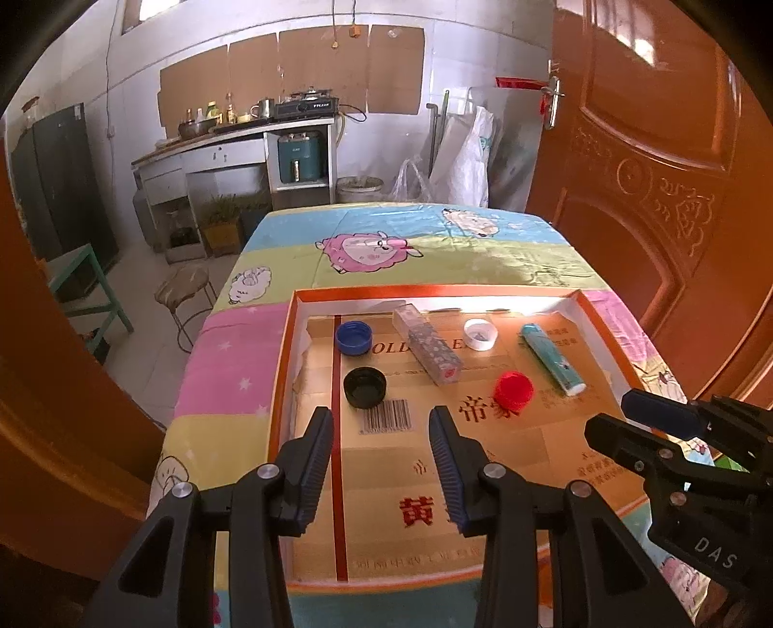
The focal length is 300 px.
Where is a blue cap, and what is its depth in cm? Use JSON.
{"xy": [355, 334], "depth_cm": 24.5}
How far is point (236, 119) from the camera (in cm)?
131.2
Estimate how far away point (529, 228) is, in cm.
46.5
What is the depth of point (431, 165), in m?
1.586
